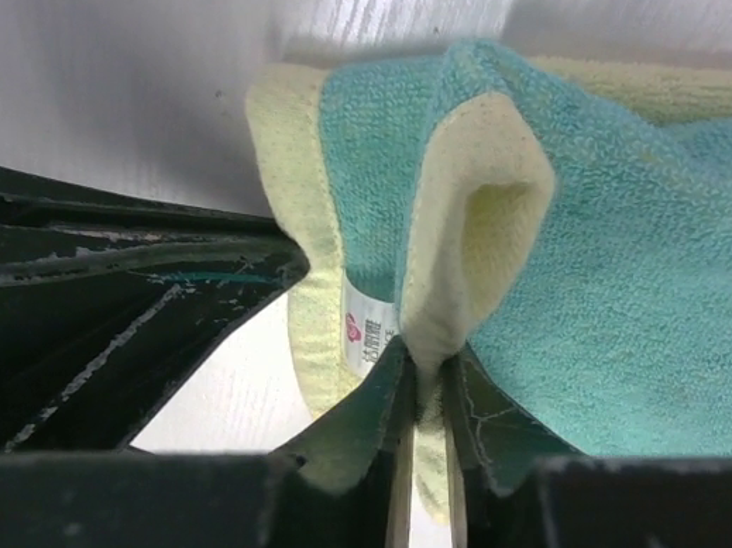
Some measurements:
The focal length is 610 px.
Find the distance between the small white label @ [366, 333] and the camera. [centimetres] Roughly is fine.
16 cm

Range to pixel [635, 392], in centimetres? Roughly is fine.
15 cm

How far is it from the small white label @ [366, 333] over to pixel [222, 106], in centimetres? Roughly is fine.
7 cm

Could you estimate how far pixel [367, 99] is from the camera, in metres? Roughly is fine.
0.13 m

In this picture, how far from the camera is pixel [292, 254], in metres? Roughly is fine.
0.16 m

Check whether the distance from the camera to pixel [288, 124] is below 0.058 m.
no

